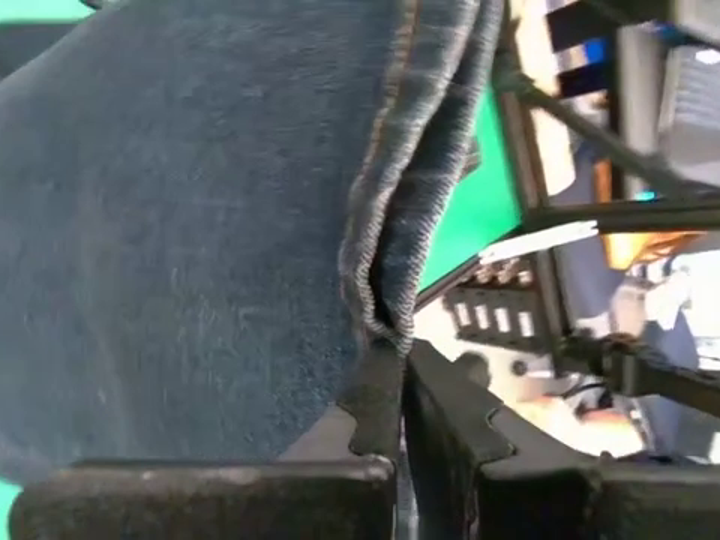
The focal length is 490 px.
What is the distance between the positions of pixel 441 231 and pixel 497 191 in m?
0.135

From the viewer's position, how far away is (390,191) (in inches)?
4.15

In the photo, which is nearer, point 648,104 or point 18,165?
point 18,165

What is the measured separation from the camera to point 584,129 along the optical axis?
2.115 feet

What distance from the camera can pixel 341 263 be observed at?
4.39 inches

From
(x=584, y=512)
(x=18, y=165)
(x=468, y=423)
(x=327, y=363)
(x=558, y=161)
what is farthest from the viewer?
(x=558, y=161)

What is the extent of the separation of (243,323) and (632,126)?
0.956 metres

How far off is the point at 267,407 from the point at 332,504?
0.095 metres

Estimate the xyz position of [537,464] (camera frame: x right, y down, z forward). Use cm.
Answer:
(2.0, 2.2, 5.5)

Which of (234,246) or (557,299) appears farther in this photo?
(557,299)

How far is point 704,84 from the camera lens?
3.250ft

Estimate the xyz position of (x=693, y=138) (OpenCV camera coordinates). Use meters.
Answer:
(0.670, -0.264, 0.998)

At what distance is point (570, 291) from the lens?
83.0cm

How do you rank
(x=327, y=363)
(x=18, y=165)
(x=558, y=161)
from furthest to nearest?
(x=558, y=161)
(x=18, y=165)
(x=327, y=363)

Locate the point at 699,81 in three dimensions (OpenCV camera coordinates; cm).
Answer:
(66.4, -36.9, 97.3)

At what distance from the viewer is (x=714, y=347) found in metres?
2.202

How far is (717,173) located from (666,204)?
0.667 metres

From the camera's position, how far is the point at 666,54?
934mm

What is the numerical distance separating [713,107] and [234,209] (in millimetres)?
1232

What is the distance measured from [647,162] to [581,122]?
9.6 centimetres

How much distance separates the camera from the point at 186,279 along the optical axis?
0.445 ft

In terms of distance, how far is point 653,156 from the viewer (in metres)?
0.929

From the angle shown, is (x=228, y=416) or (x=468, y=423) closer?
(x=468, y=423)
